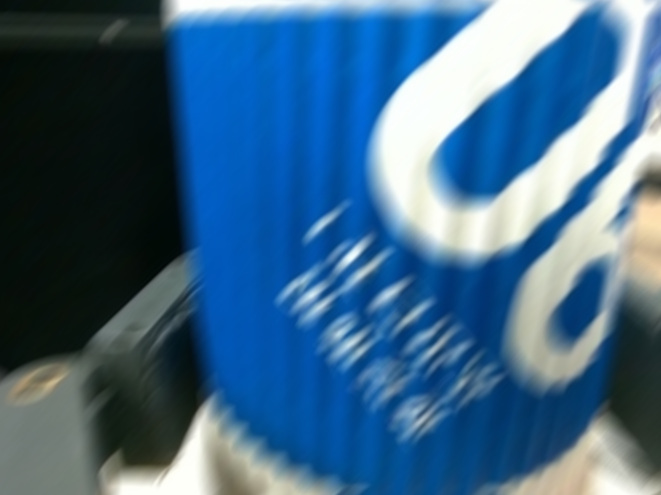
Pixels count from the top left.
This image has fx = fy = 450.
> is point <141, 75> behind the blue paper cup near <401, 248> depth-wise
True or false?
true
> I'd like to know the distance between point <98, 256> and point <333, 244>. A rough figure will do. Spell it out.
fifty-seven inches
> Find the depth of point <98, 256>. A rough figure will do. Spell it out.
fifty-three inches
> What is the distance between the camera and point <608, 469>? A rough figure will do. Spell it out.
seventeen inches
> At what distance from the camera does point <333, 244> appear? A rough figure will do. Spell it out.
two inches
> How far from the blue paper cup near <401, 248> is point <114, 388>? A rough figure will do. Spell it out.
two inches
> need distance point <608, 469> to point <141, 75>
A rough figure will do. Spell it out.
fifty-two inches
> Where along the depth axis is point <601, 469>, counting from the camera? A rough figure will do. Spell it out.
seventeen inches
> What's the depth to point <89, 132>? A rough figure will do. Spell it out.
forty-seven inches
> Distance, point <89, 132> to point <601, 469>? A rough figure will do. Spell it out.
fifty-one inches
